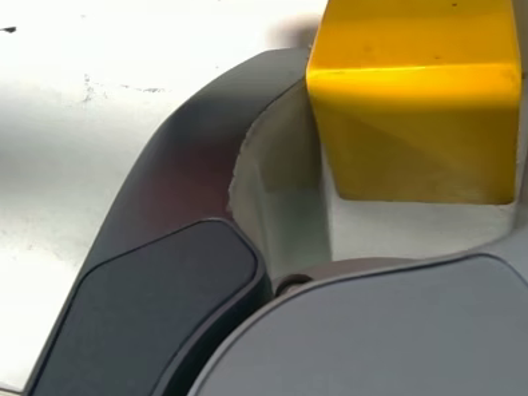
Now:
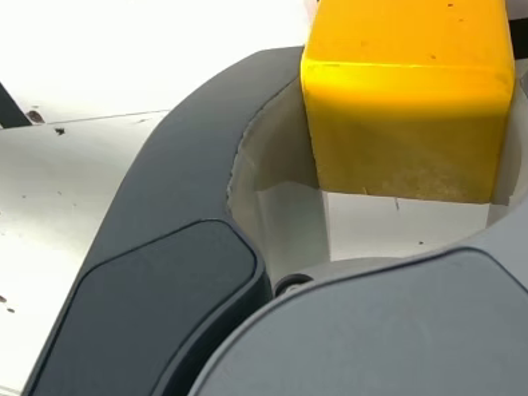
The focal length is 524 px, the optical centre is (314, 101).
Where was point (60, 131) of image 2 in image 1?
out of view
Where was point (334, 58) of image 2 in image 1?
moved
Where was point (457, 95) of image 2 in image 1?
moved
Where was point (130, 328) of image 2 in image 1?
on the gripper
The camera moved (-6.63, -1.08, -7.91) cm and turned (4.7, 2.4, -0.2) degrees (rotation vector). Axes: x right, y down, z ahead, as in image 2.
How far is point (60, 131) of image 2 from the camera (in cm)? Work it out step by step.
Same point in image 1: out of view, so can't triangulate
Estimated depth ≈ 27.3 cm
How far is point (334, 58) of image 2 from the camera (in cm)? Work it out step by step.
Same point in image 1: it moved, so can't triangulate
Estimated depth ≈ 10.0 cm
